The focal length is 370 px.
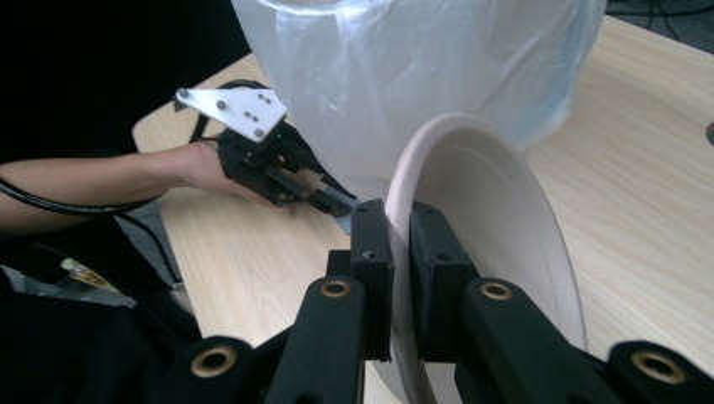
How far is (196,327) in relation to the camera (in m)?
0.436

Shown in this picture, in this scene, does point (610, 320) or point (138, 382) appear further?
point (138, 382)

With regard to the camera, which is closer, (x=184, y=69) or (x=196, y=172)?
(x=196, y=172)

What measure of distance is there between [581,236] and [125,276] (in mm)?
636

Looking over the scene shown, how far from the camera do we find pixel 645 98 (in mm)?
381

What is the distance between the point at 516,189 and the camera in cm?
18.4

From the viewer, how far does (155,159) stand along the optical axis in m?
0.369

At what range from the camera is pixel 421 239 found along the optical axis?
3.34 inches

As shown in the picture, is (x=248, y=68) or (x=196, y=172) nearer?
(x=196, y=172)

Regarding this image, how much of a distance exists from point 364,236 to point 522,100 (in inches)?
7.75

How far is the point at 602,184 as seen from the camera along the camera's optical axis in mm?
341

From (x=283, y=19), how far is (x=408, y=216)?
11.8cm

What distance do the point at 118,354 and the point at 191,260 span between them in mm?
120

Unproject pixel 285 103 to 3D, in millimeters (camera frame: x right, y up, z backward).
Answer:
(-42, 57, -213)

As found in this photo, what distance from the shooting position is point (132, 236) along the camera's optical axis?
1.354 m

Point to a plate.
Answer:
(495, 244)

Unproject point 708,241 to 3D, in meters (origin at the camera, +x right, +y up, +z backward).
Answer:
(0.284, -0.032, -0.295)

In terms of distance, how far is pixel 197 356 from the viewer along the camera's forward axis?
56mm
